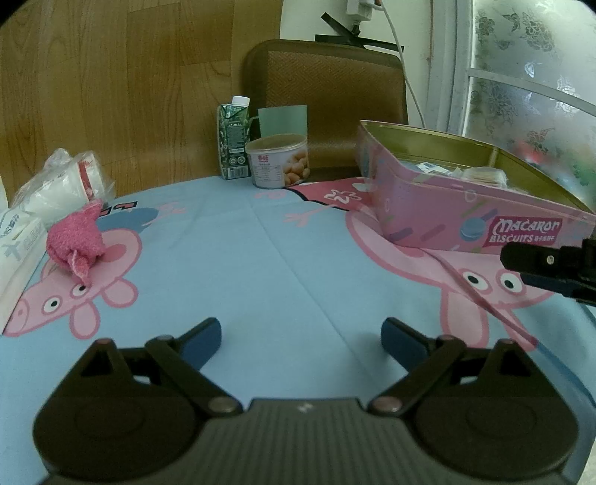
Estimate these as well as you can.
| the point at 378,195/the point at 327,139 closer to camera | point at 378,195 |
| which farther the point at 330,212 or the point at 250,353 | point at 330,212 |
| distance camera to the point at 196,116 (mm) | 395 |
| the point at 267,135 depth estimate (mm) | 402 |
| camera range to the point at 96,258 (mm) | 210 |
| spatial distance the point at 250,353 to the point at 378,195 (mm) | 201 |
